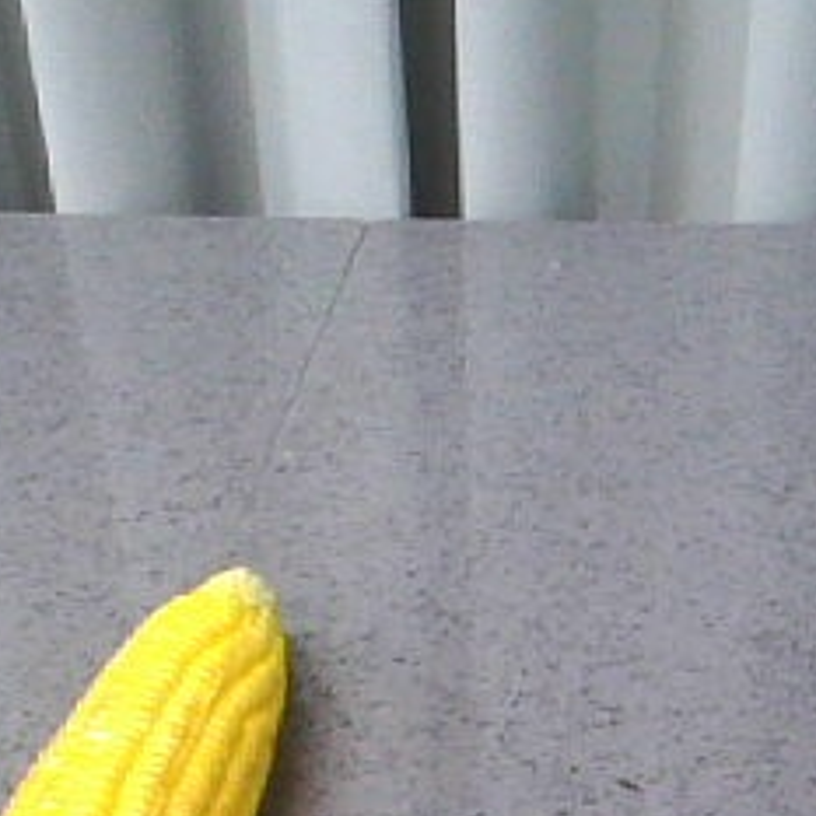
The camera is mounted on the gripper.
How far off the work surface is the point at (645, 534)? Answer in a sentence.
The point at (645, 534) is 0.0 inches above the work surface.

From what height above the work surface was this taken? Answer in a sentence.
The lens's height over the work surface is 10.6 inches.

